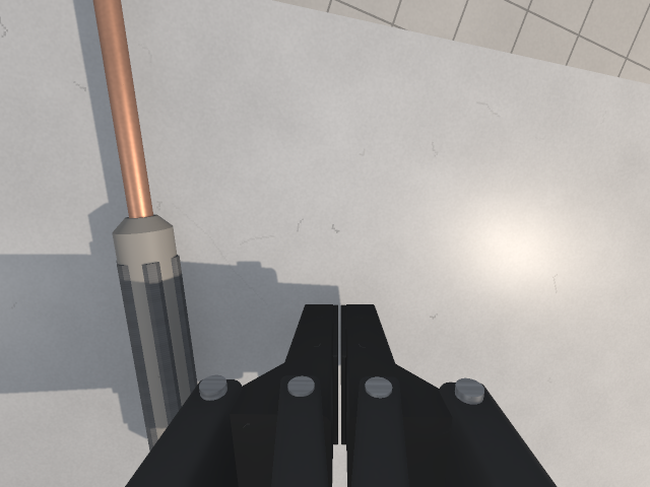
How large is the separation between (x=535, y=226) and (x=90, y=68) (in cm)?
12.3

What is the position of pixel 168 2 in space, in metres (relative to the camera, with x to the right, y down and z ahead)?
(-0.036, -0.055, 0.086)

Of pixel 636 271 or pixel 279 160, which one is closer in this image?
pixel 279 160

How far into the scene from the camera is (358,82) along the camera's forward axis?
0.095 metres

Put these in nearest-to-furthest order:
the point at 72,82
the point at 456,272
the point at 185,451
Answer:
1. the point at 185,451
2. the point at 72,82
3. the point at 456,272

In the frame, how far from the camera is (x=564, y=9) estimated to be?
98 millimetres

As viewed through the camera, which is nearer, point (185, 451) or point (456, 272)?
point (185, 451)

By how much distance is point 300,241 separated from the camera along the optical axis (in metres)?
0.101

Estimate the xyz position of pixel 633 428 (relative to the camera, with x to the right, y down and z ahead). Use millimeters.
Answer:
(106, 64, 129)

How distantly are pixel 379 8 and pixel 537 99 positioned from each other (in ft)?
0.161

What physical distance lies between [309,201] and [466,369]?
0.071 metres

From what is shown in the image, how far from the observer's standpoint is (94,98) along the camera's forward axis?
0.088 meters

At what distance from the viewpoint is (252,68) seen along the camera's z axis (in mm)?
91

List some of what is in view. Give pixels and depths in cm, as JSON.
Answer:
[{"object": "screwdriver", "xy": [145, 250], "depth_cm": 8.3}]

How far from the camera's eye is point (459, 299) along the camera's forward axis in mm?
111

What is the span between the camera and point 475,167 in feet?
0.338

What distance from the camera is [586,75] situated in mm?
102
